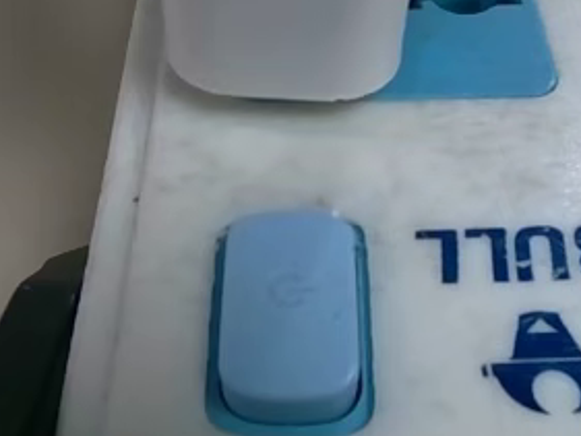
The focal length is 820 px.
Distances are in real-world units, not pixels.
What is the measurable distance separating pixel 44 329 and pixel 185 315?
0.047ft

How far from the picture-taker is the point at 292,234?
2.73 inches

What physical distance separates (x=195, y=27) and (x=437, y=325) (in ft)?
0.114

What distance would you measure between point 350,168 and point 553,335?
0.078 feet

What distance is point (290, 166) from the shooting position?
7.7 cm

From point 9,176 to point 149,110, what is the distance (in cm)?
3.9

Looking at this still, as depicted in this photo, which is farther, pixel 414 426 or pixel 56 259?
pixel 56 259

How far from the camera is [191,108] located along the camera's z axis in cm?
8.2

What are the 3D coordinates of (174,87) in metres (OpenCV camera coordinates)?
(-0.012, -0.013, 0.084)

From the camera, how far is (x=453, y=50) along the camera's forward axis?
8.5 centimetres

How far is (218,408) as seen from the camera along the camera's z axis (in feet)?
0.209

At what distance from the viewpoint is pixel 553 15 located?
89mm

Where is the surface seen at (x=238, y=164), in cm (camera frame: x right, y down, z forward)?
(-0.5, -0.5, 7.8)

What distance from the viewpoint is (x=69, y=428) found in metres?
0.063

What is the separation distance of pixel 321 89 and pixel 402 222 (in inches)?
0.61

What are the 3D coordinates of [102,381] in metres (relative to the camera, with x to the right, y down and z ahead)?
(-0.015, 0.013, 0.065)

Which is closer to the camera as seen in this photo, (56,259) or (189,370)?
(189,370)

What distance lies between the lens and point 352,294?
66 mm

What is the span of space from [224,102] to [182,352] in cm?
2.8

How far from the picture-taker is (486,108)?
0.081 meters

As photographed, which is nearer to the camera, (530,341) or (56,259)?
(530,341)
